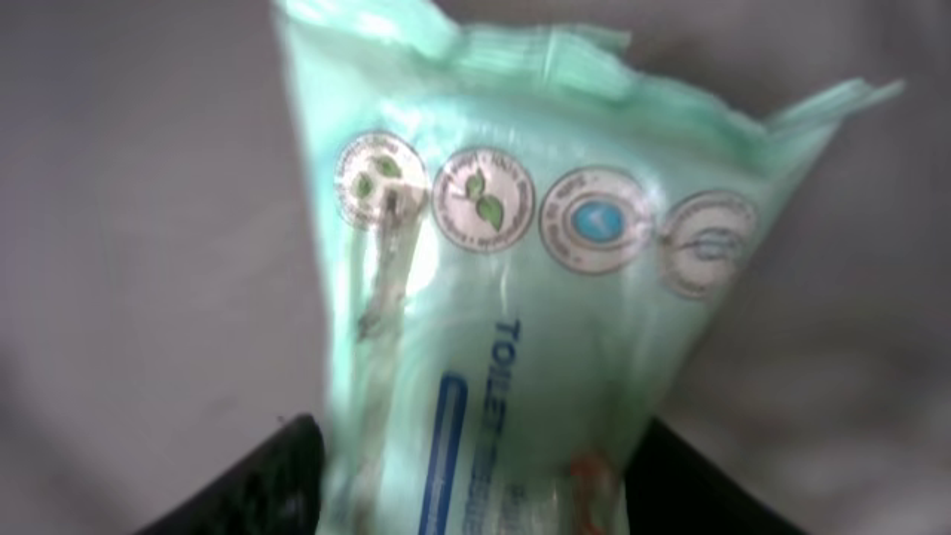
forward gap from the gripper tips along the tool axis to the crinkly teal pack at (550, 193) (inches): 0.3
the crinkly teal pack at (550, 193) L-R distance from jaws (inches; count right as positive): 0.5
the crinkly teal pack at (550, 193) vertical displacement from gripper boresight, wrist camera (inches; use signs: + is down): -1.9
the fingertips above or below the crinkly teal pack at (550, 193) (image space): below
